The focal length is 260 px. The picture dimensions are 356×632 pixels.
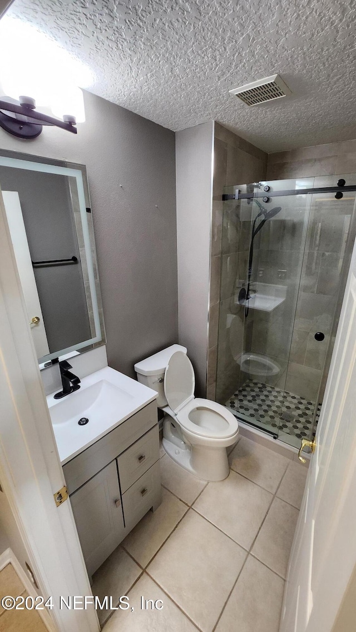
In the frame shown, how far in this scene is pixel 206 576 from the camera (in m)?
1.28

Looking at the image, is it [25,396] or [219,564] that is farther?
[219,564]

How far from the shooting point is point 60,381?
1.40 meters

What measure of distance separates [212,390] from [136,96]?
6.86 feet

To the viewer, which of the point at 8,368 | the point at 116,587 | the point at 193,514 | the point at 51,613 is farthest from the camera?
the point at 193,514

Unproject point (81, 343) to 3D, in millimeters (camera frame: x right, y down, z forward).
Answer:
(-552, 159, 1459)

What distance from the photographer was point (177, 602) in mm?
1190

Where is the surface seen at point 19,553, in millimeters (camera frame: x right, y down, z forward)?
(-696, 1046, 1121)

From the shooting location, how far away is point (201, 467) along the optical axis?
176cm

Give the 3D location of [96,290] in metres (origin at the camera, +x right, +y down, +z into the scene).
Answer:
(-0.47, -0.14, 1.47)

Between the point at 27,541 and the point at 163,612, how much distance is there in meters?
0.86

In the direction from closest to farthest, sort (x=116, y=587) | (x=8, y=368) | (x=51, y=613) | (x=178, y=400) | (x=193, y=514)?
(x=8, y=368) → (x=51, y=613) → (x=116, y=587) → (x=193, y=514) → (x=178, y=400)

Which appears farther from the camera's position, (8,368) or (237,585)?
(237,585)

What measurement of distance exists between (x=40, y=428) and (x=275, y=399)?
7.29ft

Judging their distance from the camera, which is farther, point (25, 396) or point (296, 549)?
point (296, 549)

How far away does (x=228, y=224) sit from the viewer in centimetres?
198

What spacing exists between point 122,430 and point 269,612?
1.06m

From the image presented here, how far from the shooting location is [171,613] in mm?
1155

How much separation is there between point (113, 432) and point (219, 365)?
129 centimetres

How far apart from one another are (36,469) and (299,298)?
86.9 inches

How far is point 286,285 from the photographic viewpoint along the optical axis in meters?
2.31

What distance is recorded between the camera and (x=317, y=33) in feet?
2.91

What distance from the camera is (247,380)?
2.64 meters
